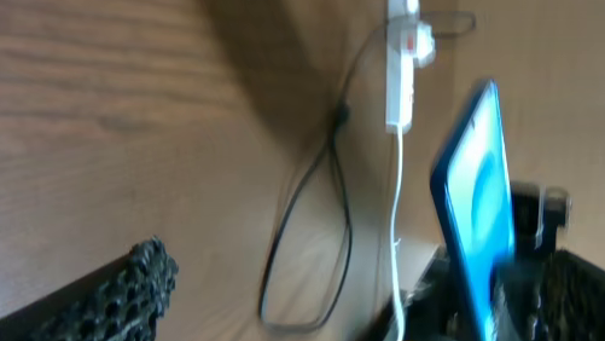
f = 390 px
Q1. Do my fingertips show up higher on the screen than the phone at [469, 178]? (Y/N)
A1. N

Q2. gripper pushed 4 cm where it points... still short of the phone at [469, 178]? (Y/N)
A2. Y

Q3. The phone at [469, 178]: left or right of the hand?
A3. right

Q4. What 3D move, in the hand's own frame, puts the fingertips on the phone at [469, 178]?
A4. 4.9 cm to the right / 2.1 cm down / 7.4 cm forward

